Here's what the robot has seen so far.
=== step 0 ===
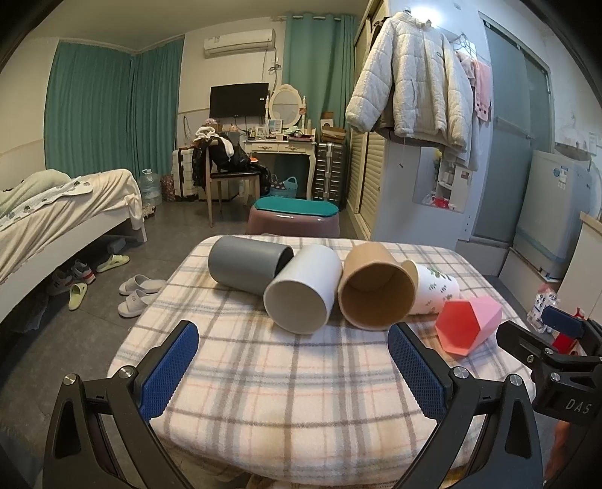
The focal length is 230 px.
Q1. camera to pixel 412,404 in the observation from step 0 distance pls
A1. It's 16.2 cm away.

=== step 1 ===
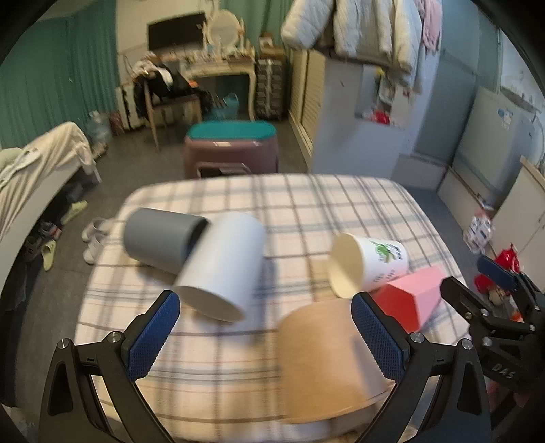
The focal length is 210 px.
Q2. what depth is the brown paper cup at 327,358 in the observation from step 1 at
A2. Roughly 11.4 cm.

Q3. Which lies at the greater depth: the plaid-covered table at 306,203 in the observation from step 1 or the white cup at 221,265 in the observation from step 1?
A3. The plaid-covered table sits farther back.

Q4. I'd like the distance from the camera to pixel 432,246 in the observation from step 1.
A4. I'd estimate 27.8 cm.

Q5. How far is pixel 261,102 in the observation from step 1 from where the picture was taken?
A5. 187.5 cm or so.

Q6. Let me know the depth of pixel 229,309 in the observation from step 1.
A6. About 17.4 cm.

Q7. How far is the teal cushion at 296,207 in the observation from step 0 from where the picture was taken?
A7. It's roughly 83.2 cm from the lens.

